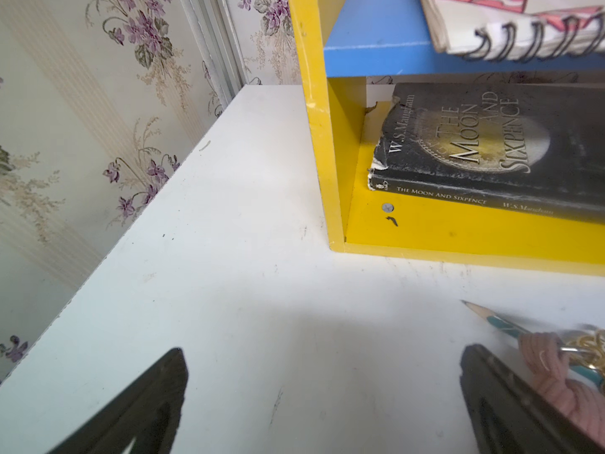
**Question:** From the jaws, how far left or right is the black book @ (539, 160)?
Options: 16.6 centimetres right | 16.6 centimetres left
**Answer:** 16.6 centimetres right

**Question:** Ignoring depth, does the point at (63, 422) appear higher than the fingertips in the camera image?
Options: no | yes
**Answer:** no

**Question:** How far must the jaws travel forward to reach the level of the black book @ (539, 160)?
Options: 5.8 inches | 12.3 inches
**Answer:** 5.8 inches

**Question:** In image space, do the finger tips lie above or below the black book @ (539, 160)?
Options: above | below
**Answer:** below

